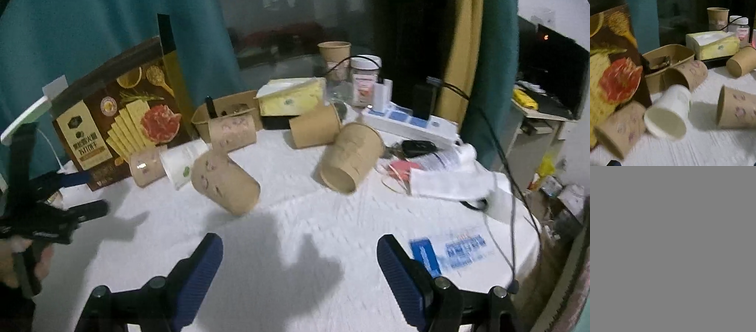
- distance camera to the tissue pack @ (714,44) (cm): 38.5
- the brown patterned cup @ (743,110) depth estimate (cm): 22.4
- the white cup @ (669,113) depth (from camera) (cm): 23.5
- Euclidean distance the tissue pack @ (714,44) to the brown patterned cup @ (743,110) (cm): 21.6
